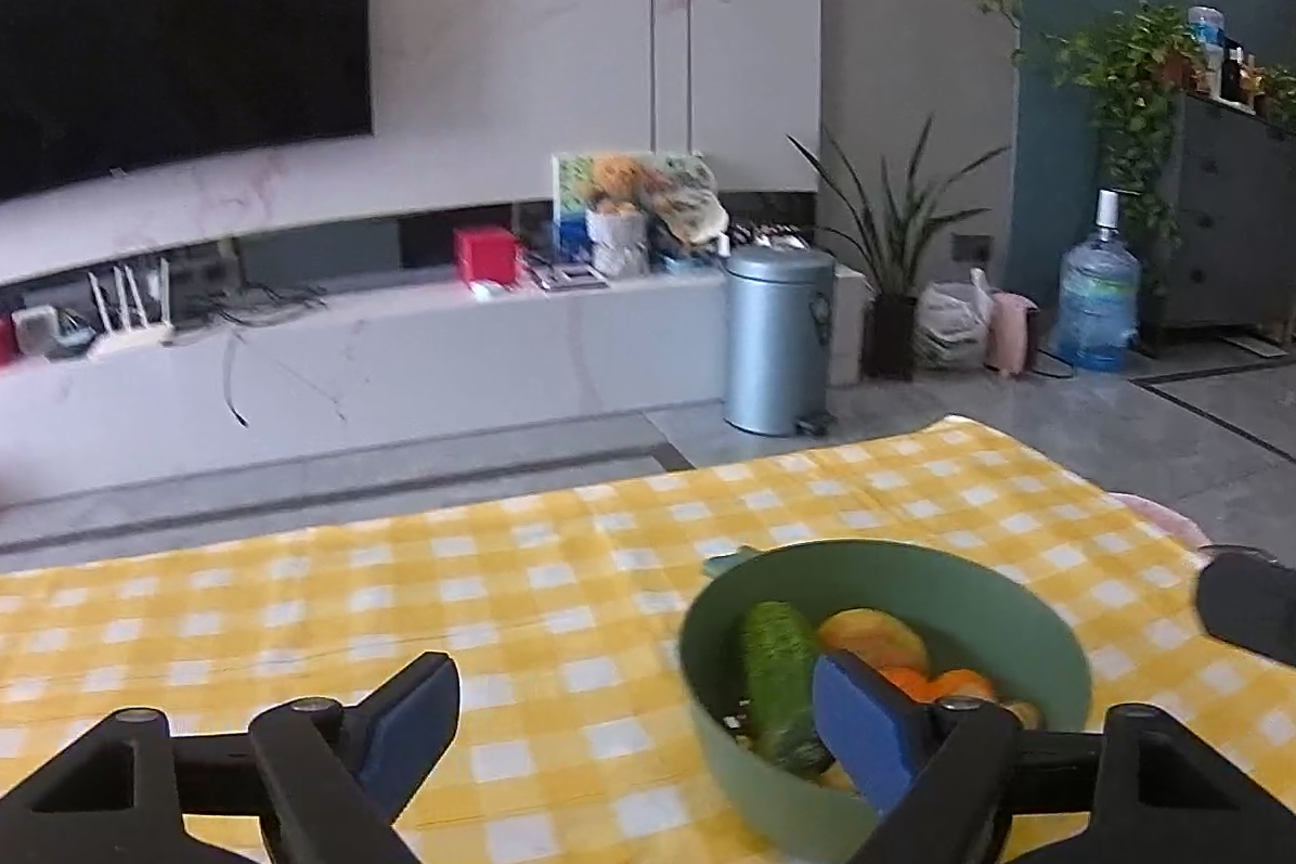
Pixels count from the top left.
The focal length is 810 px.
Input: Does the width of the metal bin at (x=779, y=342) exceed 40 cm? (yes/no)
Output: No
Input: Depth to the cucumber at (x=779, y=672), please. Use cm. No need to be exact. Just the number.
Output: 33
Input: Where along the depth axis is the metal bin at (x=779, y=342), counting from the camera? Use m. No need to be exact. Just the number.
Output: 1.71
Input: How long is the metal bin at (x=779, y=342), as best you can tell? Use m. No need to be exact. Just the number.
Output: 0.42
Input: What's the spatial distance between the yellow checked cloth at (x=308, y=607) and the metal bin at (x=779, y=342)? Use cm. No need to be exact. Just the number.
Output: 137
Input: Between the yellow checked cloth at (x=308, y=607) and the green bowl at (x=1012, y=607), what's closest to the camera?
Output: green bowl
